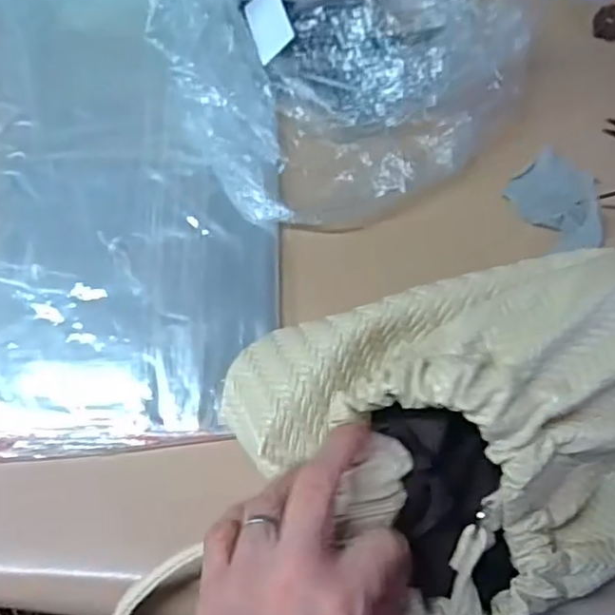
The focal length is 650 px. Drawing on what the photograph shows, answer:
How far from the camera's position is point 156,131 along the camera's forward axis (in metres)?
0.51

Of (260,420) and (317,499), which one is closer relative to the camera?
(317,499)

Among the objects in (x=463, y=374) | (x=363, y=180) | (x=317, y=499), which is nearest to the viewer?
(x=317, y=499)

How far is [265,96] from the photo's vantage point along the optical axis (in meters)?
0.52

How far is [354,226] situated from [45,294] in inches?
8.73

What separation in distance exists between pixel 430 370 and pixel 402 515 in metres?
0.08

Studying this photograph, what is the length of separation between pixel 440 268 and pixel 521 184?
0.09m

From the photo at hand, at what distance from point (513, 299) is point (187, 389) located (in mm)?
207

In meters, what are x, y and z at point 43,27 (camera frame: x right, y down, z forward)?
(-0.222, -0.234, 0.552)

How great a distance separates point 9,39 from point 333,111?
0.28 metres

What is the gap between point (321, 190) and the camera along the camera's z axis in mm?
491

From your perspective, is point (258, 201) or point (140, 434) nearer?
point (140, 434)

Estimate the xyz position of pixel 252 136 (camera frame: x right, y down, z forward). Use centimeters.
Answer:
(-4.3, -13.1, 50.5)

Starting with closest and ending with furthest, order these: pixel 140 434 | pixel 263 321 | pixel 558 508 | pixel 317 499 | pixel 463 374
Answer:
pixel 317 499
pixel 463 374
pixel 558 508
pixel 140 434
pixel 263 321

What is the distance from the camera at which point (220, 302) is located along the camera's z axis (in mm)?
443

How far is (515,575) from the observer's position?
0.32 meters

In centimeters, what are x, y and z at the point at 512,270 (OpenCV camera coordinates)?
(12.4, -2.2, 39.6)

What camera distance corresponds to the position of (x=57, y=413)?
1.298 feet

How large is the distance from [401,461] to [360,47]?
0.30m

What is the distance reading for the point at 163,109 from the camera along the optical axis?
515mm

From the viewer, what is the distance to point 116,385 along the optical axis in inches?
15.94

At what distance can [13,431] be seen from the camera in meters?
0.39

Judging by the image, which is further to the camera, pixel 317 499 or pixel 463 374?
pixel 463 374
